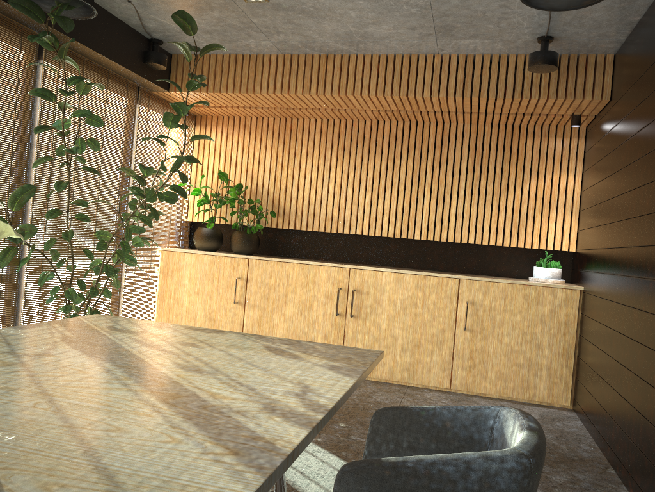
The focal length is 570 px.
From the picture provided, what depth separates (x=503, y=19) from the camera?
15.7 ft

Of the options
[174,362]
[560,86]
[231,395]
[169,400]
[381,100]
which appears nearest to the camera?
[169,400]

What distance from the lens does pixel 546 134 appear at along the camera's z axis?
6541 millimetres

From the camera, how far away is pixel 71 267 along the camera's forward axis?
499cm

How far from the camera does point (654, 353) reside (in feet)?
11.6

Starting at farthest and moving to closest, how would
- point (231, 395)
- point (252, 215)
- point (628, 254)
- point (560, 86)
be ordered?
point (252, 215), point (560, 86), point (628, 254), point (231, 395)

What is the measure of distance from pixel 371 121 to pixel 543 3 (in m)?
3.74

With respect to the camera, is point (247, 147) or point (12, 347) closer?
point (12, 347)

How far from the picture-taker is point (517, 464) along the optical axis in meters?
1.65

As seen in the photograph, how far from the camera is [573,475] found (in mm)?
4034

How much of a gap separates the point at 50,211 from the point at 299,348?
287cm

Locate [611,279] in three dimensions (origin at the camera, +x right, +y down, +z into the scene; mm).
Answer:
(2376, 281, 4740)

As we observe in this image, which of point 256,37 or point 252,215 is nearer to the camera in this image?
point 256,37

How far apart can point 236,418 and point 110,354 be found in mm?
976

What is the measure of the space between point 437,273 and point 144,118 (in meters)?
3.74

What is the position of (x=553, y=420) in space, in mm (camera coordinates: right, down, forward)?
(2150, 1658, 5394)

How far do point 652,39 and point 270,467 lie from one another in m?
4.28

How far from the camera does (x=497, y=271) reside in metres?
6.84

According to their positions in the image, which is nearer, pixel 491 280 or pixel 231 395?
pixel 231 395

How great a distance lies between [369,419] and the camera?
16.1 feet

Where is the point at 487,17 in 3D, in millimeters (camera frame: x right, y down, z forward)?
(1346, -1916, 4765)

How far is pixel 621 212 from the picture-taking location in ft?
15.1

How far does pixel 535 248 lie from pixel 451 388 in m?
1.89
